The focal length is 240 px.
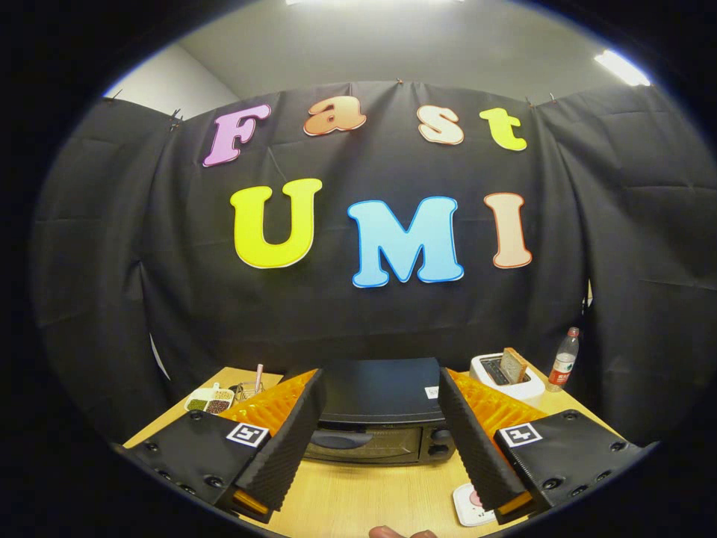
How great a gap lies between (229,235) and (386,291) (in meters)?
0.554

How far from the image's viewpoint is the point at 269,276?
2.333ft

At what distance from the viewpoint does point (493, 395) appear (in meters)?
0.090

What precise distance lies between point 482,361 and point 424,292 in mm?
304

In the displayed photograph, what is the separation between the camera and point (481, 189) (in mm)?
695

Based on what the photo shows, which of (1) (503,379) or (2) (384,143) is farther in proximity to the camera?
(2) (384,143)

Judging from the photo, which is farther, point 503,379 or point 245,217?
point 245,217

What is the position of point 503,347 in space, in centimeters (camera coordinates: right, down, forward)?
(51.5, 33.0, 70.8)

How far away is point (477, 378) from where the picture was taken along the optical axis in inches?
16.04

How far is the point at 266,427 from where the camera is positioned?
0.231 ft

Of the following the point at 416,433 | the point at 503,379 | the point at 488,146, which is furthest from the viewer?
the point at 488,146

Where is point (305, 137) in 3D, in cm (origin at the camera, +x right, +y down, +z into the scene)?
(-20.1, -52.0, 69.9)

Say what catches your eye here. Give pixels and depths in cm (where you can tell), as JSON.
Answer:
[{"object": "bottle", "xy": [565, 359], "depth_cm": 41.5}, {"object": "wooden table", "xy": [366, 505]}, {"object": "bread slice", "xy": [514, 364], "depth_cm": 38.7}]

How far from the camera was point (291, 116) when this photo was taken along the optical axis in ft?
2.285

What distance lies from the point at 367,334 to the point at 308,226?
1.355 ft

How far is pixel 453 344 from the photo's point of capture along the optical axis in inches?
27.93

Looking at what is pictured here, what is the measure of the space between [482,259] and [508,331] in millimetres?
320

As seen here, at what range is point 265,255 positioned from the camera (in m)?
0.706
